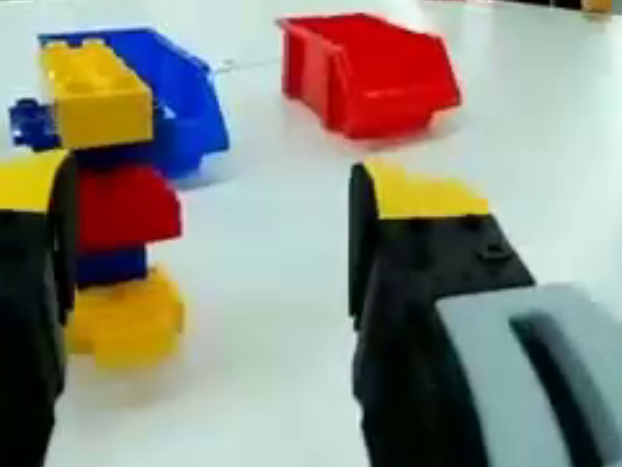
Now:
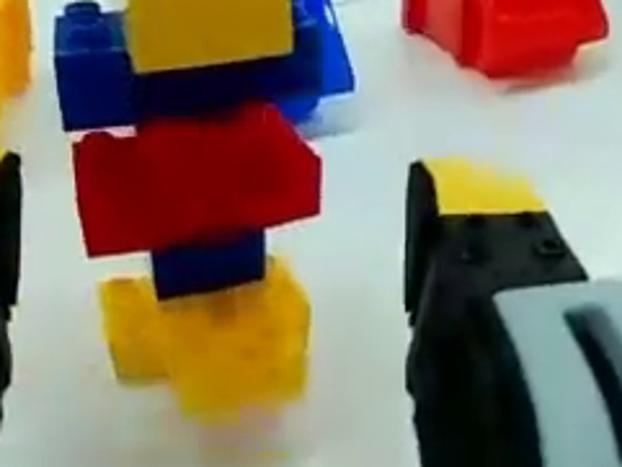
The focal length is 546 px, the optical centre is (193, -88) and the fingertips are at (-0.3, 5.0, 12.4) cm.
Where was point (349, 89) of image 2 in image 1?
[225, 148]
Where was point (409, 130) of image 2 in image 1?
[281, 180]
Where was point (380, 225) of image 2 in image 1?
[248, 253]
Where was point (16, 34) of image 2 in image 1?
out of view
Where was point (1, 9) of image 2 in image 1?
out of view
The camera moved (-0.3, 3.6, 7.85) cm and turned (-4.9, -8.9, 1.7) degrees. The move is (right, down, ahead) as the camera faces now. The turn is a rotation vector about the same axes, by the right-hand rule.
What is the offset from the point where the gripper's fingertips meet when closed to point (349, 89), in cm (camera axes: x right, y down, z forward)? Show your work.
In image 1: (225, 148)
Lens distortion: too large to triangulate
Depth: about 29.5 cm
Right of the camera: about 9.0 cm
Down from the camera: about 10.2 cm
Offset = (right, down, depth) - fingertips = (9.0, 10.2, 29.5) - (-0.3, 5.0, 12.4) = (9.3, 5.2, 17.1) cm
Is that point where the fingertips would close? no
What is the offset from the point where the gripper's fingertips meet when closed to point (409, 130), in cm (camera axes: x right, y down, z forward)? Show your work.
In image 1: (281, 180)
Lens distortion: too large to triangulate
Depth: about 28.2 cm
Right of the camera: about 12.5 cm
Down from the camera: about 12.7 cm
Offset = (right, down, depth) - fingertips = (12.5, 12.7, 28.2) - (-0.3, 5.0, 12.4) = (12.8, 7.7, 15.8) cm
Is that point where the fingertips would close? no
